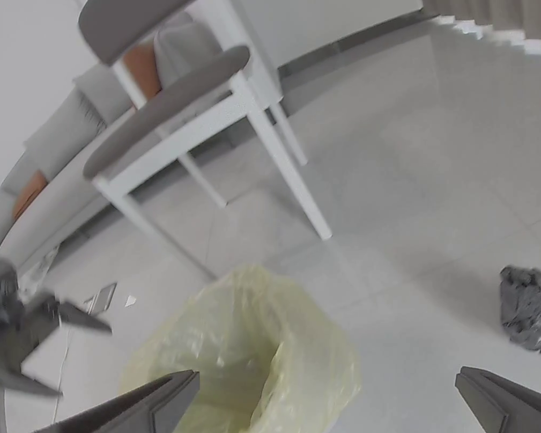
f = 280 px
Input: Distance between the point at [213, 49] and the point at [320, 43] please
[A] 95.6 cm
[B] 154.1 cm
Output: [A] 95.6 cm
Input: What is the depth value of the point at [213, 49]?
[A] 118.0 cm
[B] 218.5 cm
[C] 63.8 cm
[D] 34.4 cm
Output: [A] 118.0 cm
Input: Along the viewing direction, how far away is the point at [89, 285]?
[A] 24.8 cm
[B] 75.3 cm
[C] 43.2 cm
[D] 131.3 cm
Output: [D] 131.3 cm
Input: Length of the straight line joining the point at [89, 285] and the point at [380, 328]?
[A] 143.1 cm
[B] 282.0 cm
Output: [A] 143.1 cm
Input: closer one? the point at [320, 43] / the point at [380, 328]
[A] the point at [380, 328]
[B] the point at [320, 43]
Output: [A] the point at [380, 328]
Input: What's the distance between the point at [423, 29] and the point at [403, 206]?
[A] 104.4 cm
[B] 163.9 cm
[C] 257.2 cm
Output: [B] 163.9 cm
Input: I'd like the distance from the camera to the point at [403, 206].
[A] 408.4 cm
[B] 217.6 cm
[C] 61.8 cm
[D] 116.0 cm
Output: [C] 61.8 cm
